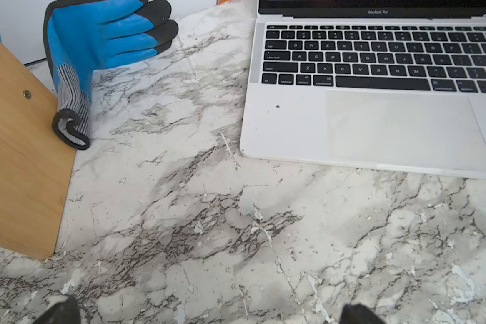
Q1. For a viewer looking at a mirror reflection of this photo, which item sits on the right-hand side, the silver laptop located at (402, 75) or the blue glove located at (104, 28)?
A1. the blue glove

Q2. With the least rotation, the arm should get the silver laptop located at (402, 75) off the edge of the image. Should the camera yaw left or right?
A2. left

